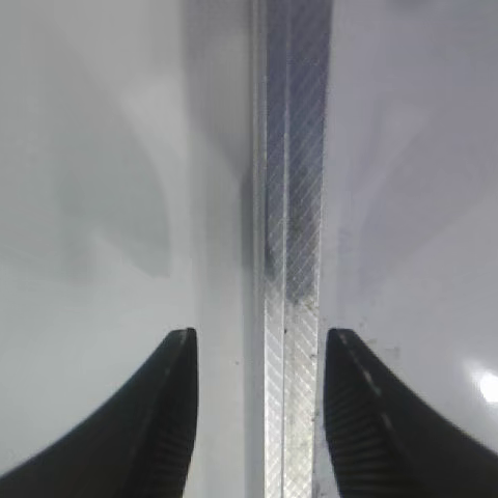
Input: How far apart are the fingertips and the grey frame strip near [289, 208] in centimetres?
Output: 5.1 centimeters.
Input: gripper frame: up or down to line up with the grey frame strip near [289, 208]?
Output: Up.
